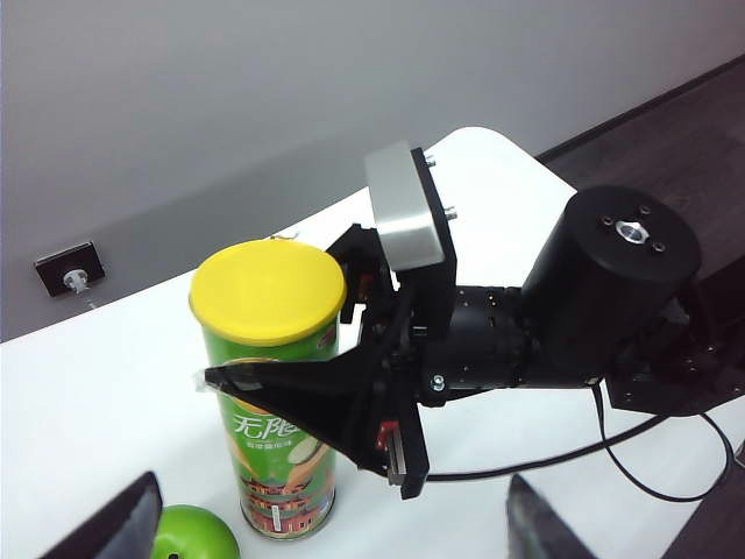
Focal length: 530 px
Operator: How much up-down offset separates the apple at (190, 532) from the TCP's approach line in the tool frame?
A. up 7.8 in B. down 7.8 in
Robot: B
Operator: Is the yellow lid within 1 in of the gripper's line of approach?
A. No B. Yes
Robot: A
